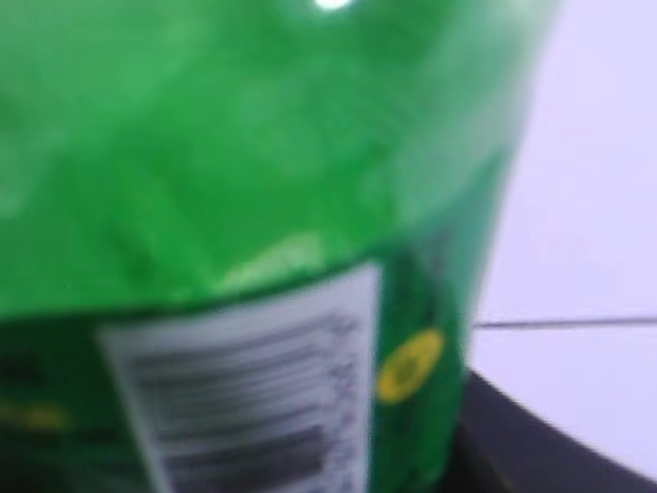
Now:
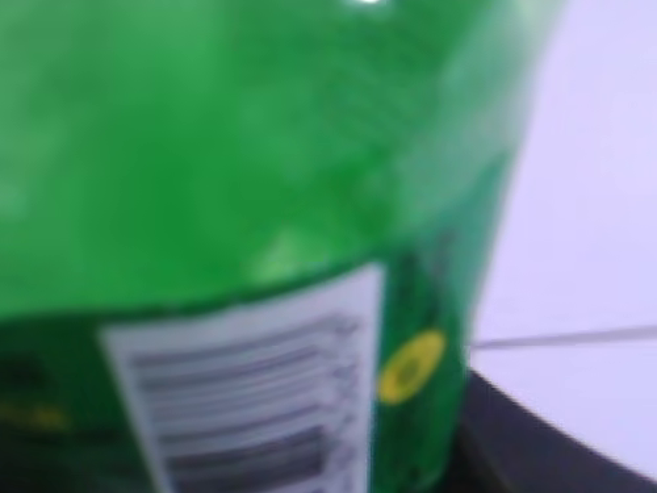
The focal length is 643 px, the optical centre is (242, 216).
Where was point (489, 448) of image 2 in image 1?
on the gripper
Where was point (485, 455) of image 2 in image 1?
on the gripper
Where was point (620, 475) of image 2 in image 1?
on the gripper
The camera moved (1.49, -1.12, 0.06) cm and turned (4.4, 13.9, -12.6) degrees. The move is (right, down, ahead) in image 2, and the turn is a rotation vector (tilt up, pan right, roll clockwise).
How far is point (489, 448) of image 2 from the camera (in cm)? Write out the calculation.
In image 1: it moves with the camera, so can't triangulate
Depth by eye: about 7.3 cm
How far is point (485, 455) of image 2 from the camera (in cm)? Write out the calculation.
In image 1: it moves with the camera, so can't triangulate
Depth by eye: about 7.1 cm
